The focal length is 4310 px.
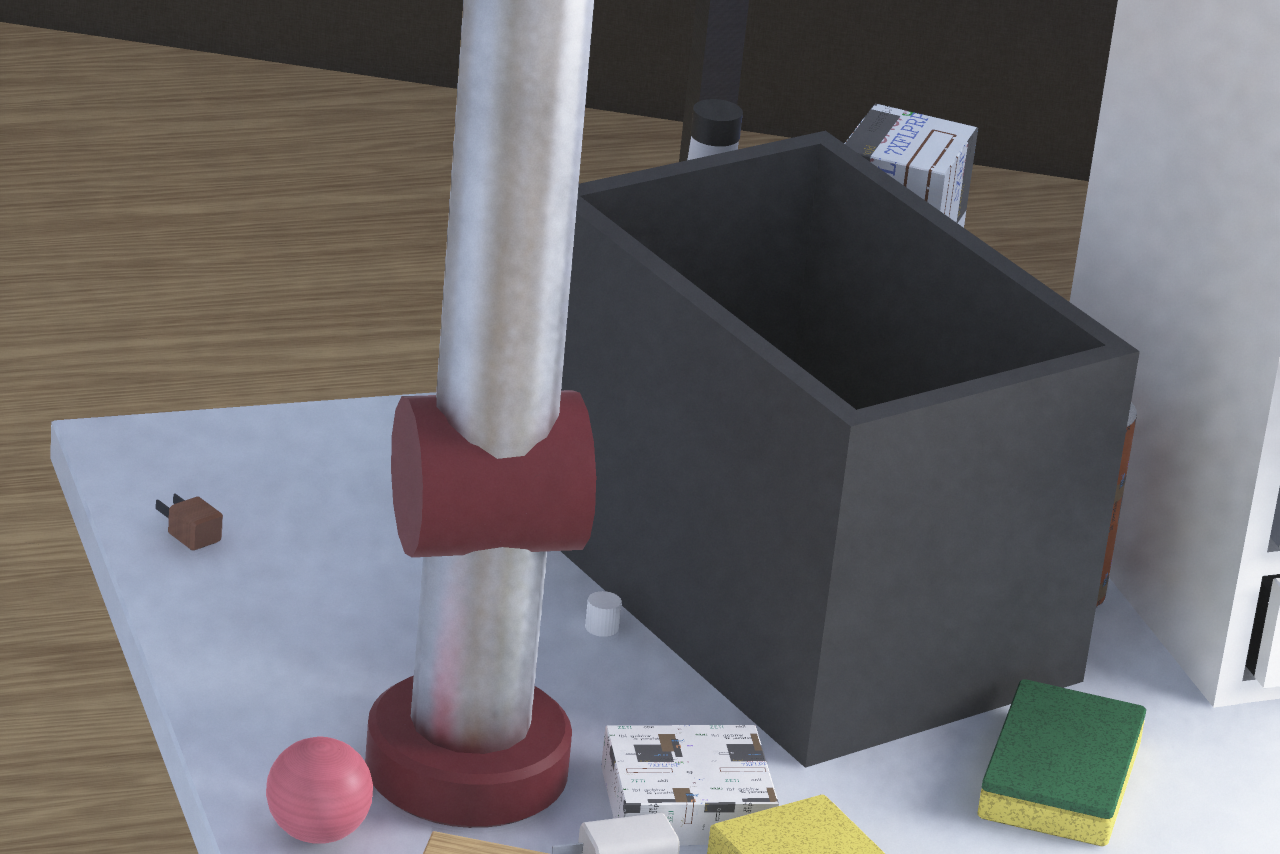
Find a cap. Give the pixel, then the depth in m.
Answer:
(603, 613), 2.491 m

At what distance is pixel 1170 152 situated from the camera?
2.481 meters

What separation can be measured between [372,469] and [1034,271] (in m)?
2.371

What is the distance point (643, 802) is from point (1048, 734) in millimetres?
249

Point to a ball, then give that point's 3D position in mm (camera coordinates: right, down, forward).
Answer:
[319, 790], at (-168, 191, 2261)

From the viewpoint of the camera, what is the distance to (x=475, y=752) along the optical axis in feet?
7.613

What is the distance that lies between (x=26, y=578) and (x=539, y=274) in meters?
2.060

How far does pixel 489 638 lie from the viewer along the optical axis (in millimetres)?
2284

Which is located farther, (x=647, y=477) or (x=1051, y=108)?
(x=1051, y=108)

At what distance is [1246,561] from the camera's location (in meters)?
2.446

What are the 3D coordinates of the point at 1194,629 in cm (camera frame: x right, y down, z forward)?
(32.3, 11.8, 250.7)

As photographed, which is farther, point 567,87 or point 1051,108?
point 1051,108

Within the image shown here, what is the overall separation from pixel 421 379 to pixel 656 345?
214.8 centimetres

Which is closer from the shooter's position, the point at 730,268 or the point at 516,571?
the point at 516,571

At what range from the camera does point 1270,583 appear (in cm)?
247.7

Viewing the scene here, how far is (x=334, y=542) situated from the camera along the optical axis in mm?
2562

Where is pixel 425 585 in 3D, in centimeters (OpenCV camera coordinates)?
(-11.4, 8.4, 229.3)

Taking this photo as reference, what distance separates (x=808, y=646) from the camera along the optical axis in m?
2.372

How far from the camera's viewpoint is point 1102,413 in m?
2.403
